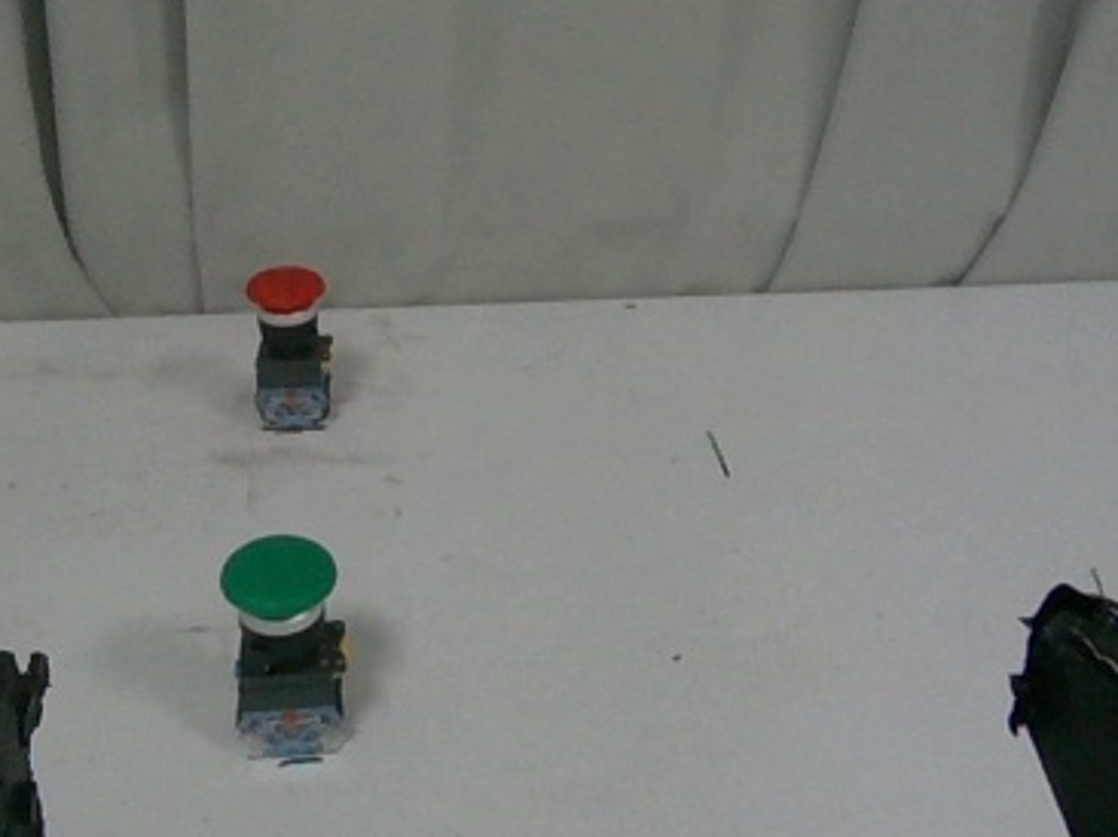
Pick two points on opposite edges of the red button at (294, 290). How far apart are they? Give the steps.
Actual size ≈ 3.7 cm
Edges: (248, 290), (325, 290)
Size in the image = 325 - 248 = 77 px
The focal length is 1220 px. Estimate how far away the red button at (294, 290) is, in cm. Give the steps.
Distance from the camera = focal length × actual size / size in the image = 1220 × 3.7 / 77 = 58.6 cm
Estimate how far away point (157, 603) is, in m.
0.50
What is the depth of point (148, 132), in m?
0.64
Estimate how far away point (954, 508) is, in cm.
54.4
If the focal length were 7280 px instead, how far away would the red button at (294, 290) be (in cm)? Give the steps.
Distance from the camera = focal length × actual size / size in the image = 7280 × 3.7 / 77 = 349.8 cm
